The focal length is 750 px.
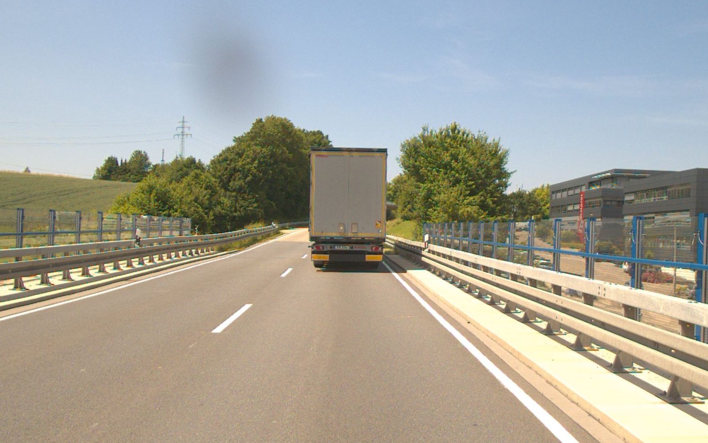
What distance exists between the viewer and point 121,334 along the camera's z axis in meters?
10.4

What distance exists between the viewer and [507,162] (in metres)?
60.0

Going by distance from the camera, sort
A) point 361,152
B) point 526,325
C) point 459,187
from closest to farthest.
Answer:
point 526,325 → point 361,152 → point 459,187

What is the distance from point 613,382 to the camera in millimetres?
6894

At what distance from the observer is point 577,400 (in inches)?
259

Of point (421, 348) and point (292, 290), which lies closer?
point (421, 348)

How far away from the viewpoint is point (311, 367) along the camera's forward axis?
8.06 metres

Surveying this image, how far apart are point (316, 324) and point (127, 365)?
4038 millimetres

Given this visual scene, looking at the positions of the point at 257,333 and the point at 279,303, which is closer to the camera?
the point at 257,333

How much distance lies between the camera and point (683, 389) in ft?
20.8

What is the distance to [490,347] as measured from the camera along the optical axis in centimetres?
934

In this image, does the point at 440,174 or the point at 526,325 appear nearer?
the point at 526,325

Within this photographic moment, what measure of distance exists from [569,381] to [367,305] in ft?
25.4

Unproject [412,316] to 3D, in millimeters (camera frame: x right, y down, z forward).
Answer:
(1022, 1564, 12934)

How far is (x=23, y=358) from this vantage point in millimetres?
8399

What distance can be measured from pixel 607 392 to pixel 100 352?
5.64 m

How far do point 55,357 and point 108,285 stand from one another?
33.7ft

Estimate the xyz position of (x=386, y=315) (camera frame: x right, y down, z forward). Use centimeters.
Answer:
(58, 155, 1298)

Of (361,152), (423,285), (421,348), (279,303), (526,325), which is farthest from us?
(361,152)

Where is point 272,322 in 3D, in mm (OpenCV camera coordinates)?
(-1304, 1529, 11926)

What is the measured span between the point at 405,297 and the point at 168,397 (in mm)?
9969

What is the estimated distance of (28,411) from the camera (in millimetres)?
6112

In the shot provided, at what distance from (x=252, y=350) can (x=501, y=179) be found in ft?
159
